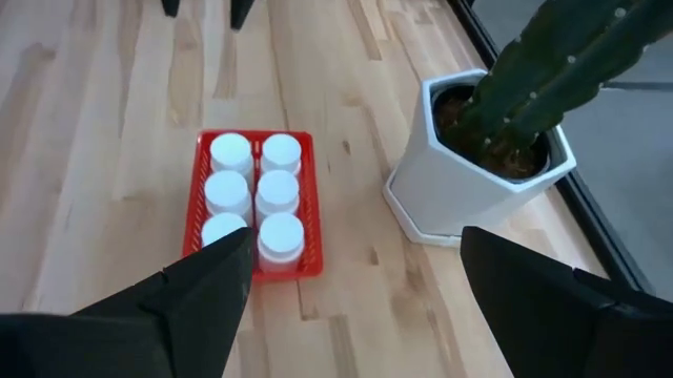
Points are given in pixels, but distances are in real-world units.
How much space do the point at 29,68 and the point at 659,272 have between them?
1.975 meters

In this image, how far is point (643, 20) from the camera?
0.575ft

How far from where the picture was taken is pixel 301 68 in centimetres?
49.2

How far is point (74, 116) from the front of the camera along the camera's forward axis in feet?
1.266

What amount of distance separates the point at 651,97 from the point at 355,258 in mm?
2584

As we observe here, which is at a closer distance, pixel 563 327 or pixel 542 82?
pixel 563 327

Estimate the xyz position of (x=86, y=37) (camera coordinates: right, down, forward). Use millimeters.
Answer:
(-332, -202, 454)

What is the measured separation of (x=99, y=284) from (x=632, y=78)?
284.3cm

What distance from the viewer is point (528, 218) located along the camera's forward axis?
16.42 inches

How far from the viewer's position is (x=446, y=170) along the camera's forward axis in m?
0.278

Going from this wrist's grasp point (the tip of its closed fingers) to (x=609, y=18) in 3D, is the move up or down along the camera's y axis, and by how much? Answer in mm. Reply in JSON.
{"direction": "up", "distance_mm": 107}

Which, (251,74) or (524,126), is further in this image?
(251,74)

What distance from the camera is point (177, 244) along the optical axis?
33.1cm

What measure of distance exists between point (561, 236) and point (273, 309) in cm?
34.9

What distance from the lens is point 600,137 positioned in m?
1.758

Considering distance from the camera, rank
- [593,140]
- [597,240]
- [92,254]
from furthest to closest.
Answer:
[593,140] → [597,240] → [92,254]

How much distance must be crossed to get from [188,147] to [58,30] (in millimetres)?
266

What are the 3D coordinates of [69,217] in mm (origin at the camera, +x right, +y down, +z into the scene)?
(-255, 30, 326)

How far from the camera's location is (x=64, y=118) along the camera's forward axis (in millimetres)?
382

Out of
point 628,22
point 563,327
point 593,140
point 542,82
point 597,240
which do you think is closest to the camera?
point 563,327

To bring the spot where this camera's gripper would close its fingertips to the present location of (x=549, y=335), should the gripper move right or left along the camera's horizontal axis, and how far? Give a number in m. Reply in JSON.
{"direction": "right", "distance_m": 0.035}

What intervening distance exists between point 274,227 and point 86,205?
20.6cm

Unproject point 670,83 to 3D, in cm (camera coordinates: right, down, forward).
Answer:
(210.5, -65.0, 211.9)

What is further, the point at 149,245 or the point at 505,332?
the point at 149,245

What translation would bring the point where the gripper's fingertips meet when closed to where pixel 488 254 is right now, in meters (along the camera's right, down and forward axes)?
(0.031, 0.000, -0.018)

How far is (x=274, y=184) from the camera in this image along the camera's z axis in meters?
0.299

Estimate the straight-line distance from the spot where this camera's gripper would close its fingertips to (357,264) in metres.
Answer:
0.250
